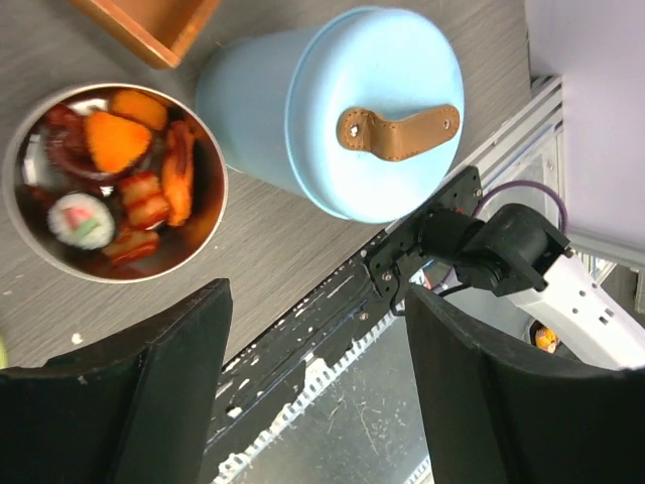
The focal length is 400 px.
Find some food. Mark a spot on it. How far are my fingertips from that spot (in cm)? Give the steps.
Where the fingertips would meet: pixel (317, 288), depth ≈ 14.9 cm
Food: pixel (177, 170), depth ≈ 25.4 cm
Forward = object depth − fingertip depth = 25.4 − 14.9 = 10.5 cm
Right of the fingertips ≈ -9.1 cm
Down from the fingertips ≈ -6.4 cm
Total distance = √(forward² + right² + down²) = √(10.5² + (-9.1)² + (-6.4)²) = 15.3 cm
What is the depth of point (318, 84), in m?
0.177
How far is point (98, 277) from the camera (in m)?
0.229
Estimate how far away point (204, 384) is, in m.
0.115
